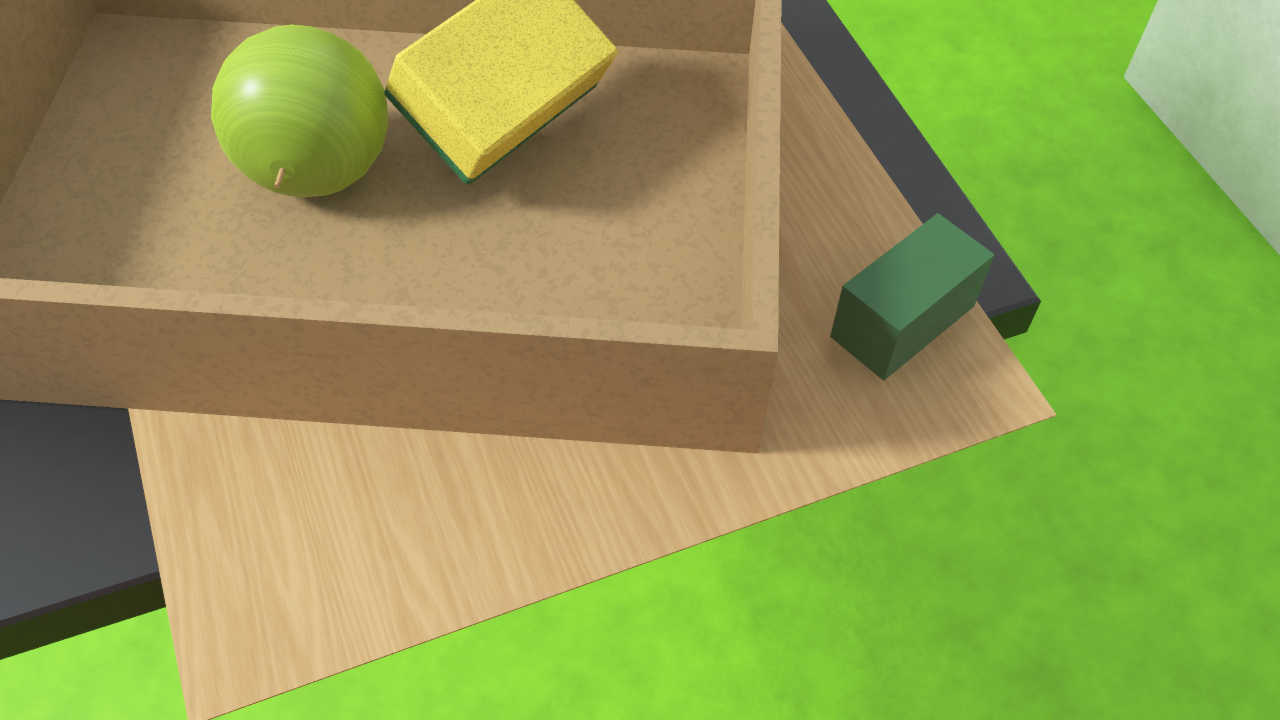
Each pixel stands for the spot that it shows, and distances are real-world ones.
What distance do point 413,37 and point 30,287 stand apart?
0.883ft

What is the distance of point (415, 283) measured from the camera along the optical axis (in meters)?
0.57

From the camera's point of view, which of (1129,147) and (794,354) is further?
(1129,147)

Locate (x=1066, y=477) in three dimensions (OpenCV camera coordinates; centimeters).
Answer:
(55.9, 15.4, 160.1)

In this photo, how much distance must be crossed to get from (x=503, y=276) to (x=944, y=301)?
0.660ft

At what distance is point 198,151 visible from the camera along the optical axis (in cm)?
61.6

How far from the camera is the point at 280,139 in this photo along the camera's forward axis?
54.3cm

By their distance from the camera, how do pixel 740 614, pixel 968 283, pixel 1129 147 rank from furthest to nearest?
pixel 1129 147 → pixel 740 614 → pixel 968 283

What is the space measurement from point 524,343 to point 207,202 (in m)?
0.22

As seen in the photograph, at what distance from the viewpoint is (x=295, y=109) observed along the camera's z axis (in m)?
0.54

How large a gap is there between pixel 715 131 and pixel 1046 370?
1.20 metres

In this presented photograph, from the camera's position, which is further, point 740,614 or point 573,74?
point 740,614

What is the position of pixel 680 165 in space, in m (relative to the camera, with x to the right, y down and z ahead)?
(0.020, -0.098, 0.616)

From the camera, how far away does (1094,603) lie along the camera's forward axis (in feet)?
4.92

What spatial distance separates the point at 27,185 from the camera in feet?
1.97

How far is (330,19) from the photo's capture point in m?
0.67

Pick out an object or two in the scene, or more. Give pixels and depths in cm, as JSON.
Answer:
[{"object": "sponge", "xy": [497, 77], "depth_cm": 56.0}]

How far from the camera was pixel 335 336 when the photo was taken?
0.47 m
